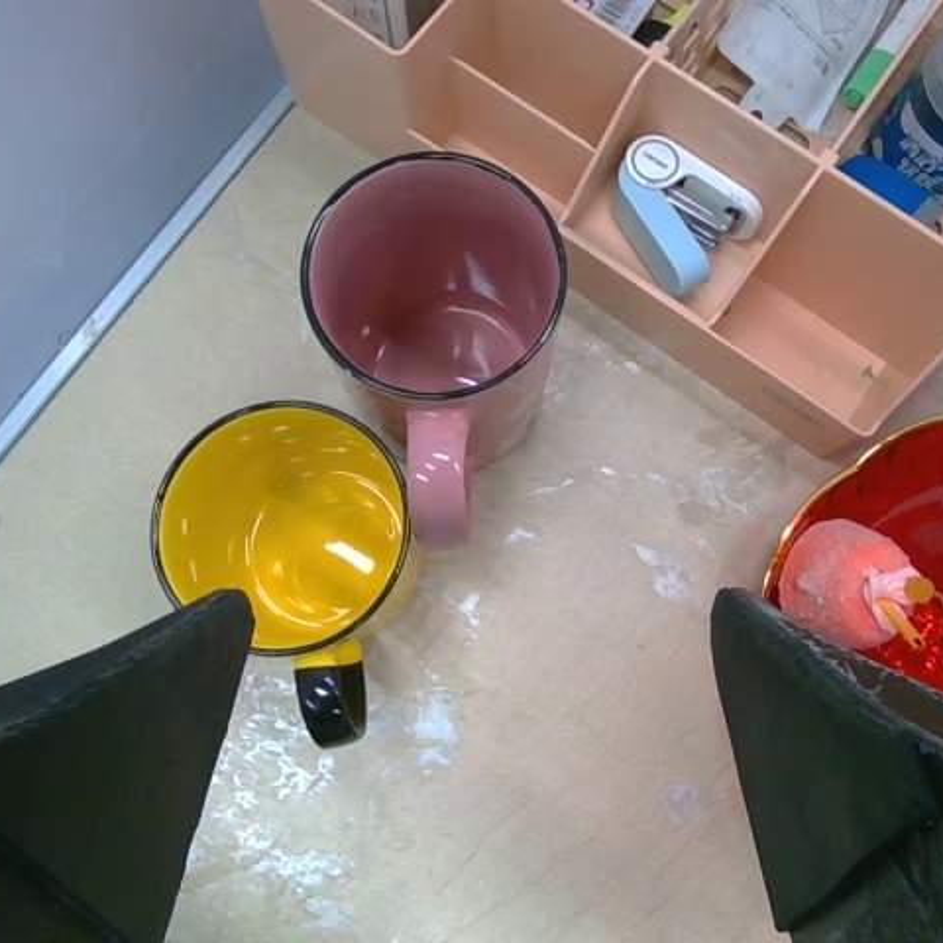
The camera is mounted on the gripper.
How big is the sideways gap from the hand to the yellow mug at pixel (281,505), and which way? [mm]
left by 96 millimeters
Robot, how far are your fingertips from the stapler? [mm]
about 249 millimeters
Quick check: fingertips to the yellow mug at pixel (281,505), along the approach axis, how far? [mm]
about 137 millimeters
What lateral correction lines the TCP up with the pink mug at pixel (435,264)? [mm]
left by 25 millimeters
